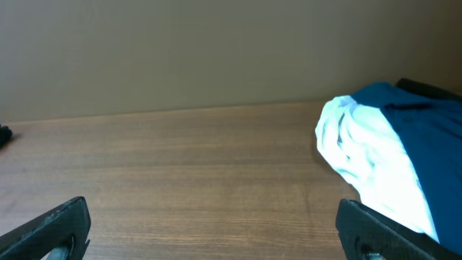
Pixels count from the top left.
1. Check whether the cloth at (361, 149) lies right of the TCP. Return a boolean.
true
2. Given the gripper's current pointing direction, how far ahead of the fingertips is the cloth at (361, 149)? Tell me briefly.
0.259 m or so.
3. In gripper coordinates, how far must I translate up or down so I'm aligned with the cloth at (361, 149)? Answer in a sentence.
Move 0.134 m down.
